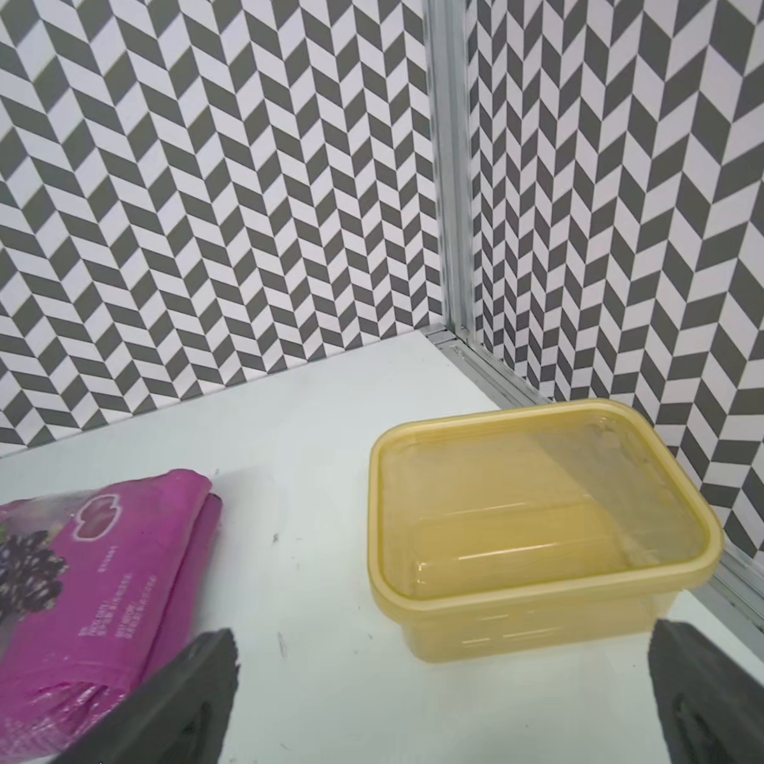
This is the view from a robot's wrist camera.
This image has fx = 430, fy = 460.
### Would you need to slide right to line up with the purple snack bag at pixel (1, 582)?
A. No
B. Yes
A

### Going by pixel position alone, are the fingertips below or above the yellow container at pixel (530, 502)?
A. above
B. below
B

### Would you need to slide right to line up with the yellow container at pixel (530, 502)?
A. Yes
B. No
A

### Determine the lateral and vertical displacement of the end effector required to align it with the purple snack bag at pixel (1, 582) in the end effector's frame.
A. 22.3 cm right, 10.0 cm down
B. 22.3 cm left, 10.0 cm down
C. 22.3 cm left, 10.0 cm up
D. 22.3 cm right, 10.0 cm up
B

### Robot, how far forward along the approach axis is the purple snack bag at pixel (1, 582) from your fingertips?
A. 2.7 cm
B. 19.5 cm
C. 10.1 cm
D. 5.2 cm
C

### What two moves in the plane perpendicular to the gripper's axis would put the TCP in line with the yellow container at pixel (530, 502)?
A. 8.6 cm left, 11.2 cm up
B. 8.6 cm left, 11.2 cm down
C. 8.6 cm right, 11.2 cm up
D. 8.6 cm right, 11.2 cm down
D

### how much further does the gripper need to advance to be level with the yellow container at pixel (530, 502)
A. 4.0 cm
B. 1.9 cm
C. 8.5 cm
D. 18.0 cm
D

